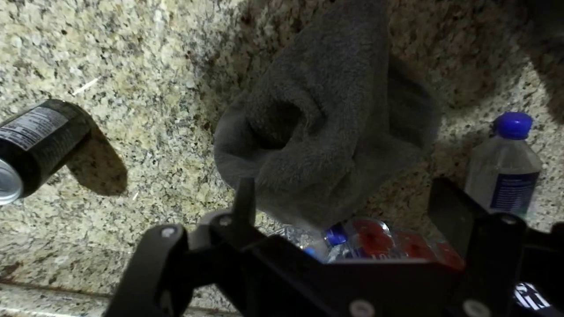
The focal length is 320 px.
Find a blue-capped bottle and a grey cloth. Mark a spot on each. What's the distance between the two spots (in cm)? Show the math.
Blue-capped bottle: pixel (505, 175), depth ≈ 37.4 cm
Grey cloth: pixel (326, 88), depth ≈ 28.2 cm
Difference in the image plane ≈ 23.4 cm
Depth difference = 37.4 − 28.2 = 9.2 cm
Straight-line distance = √(difference in the image plane² + depth difference²) = √(23.4² + 9.2²) = 25.1 cm
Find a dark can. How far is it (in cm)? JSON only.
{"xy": [39, 149], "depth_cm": 29.6}
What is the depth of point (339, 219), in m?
0.392
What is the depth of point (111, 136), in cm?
39.3
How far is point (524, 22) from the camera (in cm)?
34.9
